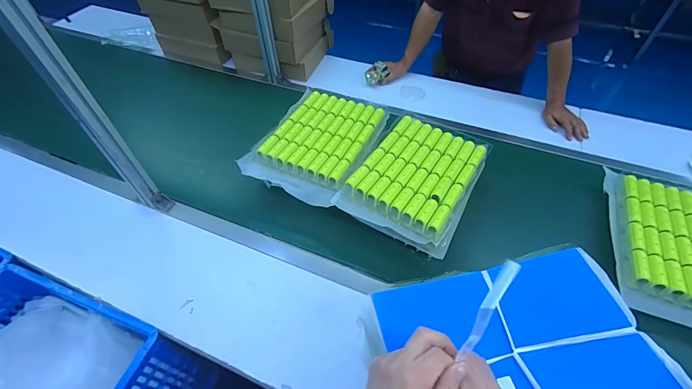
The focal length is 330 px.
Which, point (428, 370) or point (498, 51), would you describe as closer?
point (428, 370)

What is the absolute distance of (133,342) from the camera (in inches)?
30.26

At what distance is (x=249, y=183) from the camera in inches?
39.45

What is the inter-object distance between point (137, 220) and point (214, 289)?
33.8 cm

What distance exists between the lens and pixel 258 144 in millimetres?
929

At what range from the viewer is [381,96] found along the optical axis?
50.98 inches

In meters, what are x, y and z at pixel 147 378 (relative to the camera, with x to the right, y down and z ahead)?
(-0.428, 0.395, 0.707)

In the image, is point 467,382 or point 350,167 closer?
point 467,382

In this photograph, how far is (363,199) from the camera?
807 mm

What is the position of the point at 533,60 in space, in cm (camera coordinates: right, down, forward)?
(74.2, -53.1, 128.8)

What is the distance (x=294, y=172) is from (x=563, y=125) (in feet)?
2.981

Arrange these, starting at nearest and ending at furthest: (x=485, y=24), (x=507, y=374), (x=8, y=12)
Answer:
(x=507, y=374), (x=8, y=12), (x=485, y=24)

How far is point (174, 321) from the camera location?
2.333 ft

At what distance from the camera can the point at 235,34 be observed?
1286mm

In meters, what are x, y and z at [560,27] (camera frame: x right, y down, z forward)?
(0.687, -0.535, 1.041)

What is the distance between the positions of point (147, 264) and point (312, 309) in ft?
1.414

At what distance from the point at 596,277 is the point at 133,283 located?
0.931 metres

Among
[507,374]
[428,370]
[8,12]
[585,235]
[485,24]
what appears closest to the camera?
[428,370]

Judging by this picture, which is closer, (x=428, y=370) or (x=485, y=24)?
(x=428, y=370)

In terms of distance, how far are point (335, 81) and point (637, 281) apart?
117.2cm

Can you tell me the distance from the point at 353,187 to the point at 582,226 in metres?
0.590

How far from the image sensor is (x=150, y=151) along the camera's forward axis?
3.522 ft

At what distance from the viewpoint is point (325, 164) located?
2.819 feet
